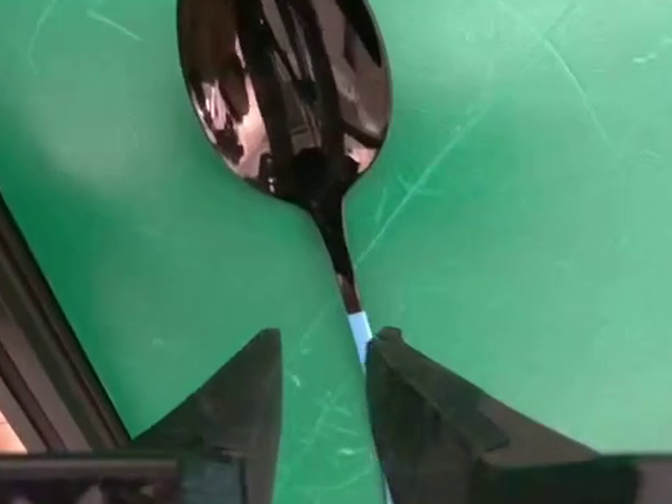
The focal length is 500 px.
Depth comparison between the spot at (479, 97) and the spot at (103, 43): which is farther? the spot at (479, 97)
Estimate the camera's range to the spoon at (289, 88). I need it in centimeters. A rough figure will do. 14 centimeters
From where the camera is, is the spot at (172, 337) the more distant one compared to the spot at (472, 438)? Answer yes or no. yes
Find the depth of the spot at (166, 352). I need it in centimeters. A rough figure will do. 18 centimeters
